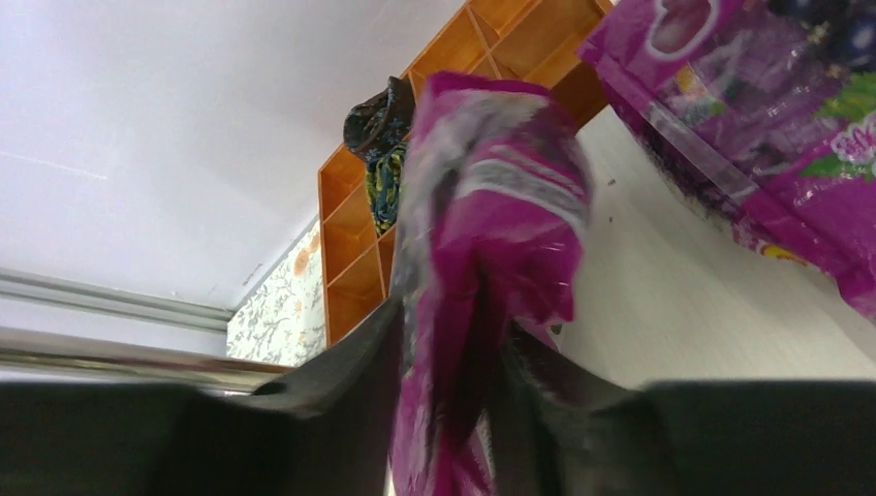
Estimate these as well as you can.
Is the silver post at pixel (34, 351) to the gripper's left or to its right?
Left
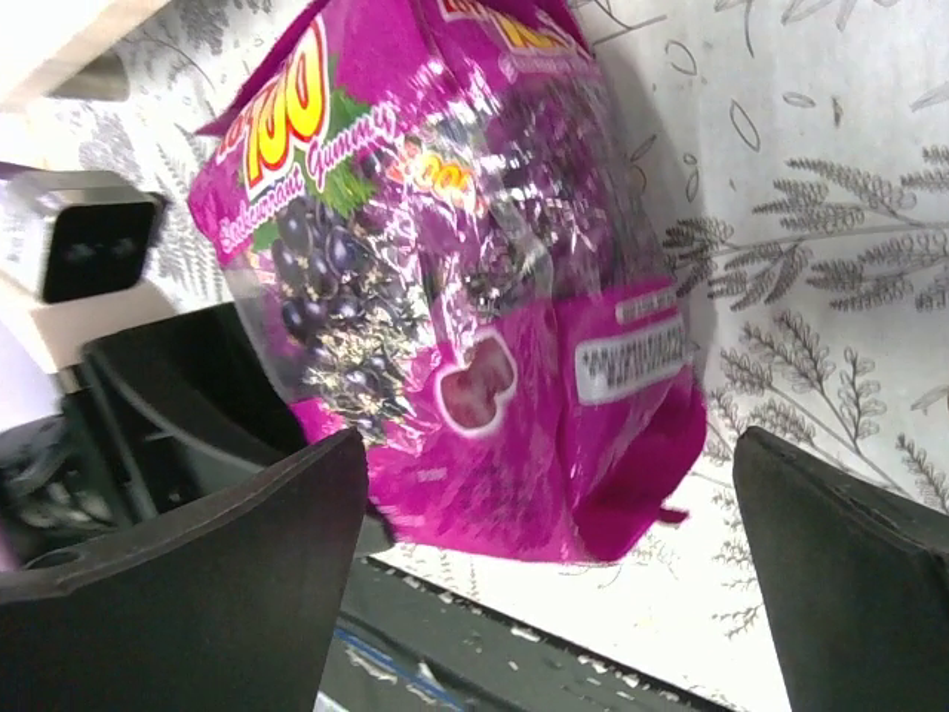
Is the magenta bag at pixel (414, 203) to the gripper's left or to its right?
Left
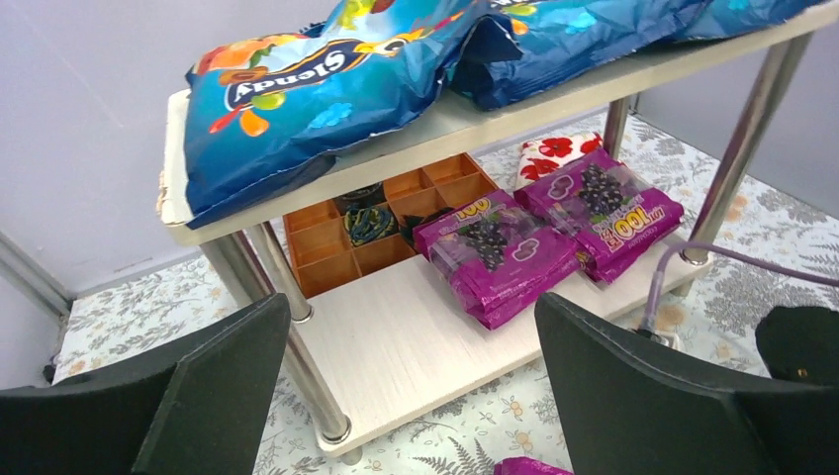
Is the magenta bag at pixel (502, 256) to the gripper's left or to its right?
Right
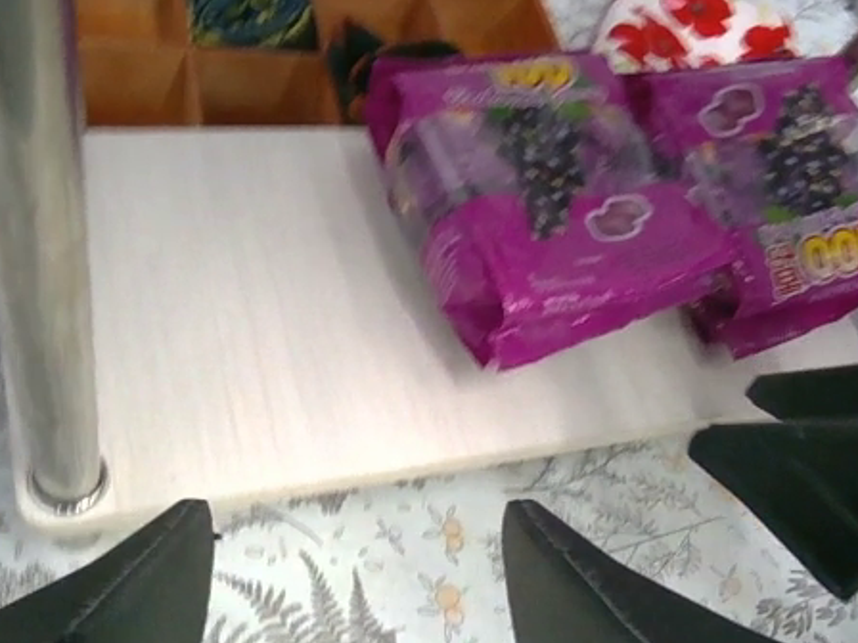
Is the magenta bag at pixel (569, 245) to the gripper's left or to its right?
Right
